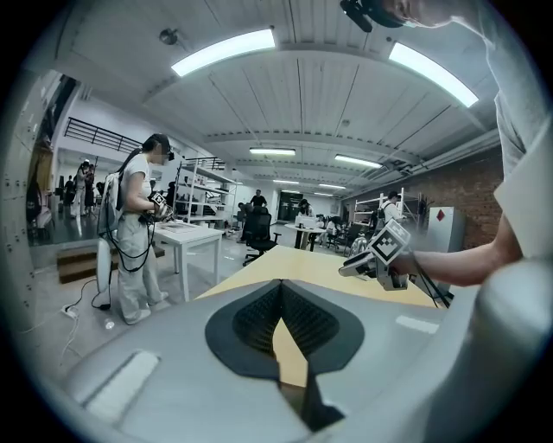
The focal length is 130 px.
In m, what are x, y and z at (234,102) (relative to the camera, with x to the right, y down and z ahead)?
(-0.737, -2.011, 1.771)

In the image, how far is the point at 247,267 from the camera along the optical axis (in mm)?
647

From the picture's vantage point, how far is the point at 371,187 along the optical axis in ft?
14.233

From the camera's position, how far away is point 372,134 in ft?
6.590

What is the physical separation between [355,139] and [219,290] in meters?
3.379

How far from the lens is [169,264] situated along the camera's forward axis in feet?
5.673

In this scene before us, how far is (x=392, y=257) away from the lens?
0.704 ft

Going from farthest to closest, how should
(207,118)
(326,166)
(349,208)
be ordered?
(349,208)
(326,166)
(207,118)

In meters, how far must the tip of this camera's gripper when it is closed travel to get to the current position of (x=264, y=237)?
2.525

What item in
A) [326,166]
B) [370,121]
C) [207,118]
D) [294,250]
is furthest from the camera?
[326,166]

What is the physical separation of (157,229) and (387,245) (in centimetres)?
151.2

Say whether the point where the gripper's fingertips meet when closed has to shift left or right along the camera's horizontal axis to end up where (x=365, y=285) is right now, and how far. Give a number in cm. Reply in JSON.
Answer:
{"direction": "right", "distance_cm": 44.6}

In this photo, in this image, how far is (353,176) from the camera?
14.127 feet

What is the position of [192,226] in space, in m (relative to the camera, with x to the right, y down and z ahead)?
(-0.933, 0.094, 1.288)

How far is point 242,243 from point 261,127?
2953 mm

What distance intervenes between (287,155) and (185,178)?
2958mm

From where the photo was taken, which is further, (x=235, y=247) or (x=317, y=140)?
(x=235, y=247)

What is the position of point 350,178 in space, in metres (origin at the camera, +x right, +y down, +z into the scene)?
(2.833, -1.509, 4.526)

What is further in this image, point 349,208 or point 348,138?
point 349,208

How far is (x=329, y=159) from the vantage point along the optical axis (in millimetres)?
3631

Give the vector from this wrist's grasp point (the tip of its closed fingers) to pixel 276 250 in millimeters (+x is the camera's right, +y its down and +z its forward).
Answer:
(-8, 210, 917)

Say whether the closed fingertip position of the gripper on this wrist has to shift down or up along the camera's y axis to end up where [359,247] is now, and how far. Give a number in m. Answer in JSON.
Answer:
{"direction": "down", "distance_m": 0.152}

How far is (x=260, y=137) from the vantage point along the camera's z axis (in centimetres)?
272.9

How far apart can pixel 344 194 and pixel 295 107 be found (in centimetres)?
401.8

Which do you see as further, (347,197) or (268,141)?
(347,197)

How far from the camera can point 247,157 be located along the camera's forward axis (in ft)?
14.420

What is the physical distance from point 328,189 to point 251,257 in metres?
3.992
